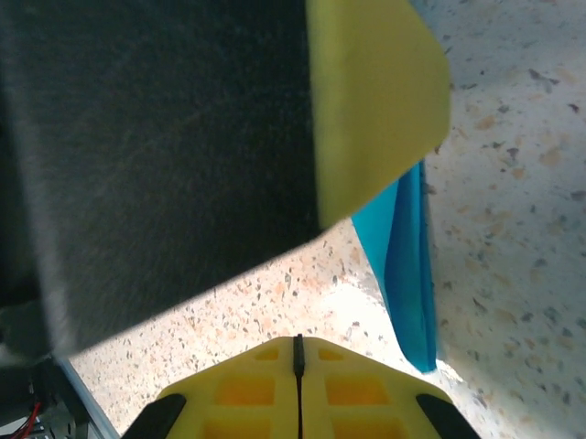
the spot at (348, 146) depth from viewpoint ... 0.043 metres
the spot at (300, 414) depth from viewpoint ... 0.058 metres
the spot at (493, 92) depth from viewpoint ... 0.086 metres
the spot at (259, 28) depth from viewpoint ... 0.039 metres
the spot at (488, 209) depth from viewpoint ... 0.089 metres
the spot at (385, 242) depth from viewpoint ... 0.105 metres
